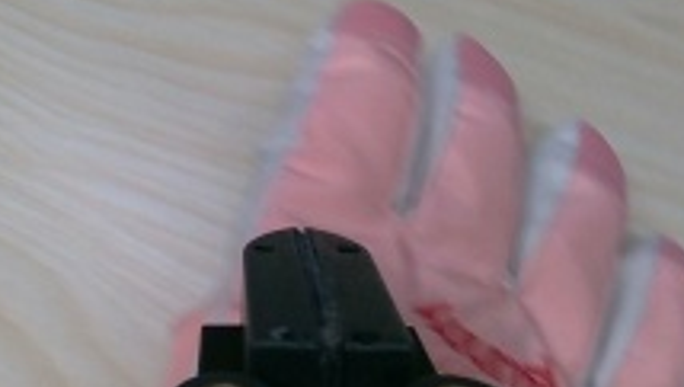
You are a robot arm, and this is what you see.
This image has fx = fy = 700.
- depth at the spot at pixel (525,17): 236 millimetres.
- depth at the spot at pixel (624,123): 218 millimetres.
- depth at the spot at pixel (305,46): 226 millimetres.
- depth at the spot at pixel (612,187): 192 millimetres.
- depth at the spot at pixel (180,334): 174 millimetres.
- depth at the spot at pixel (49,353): 171 millimetres.
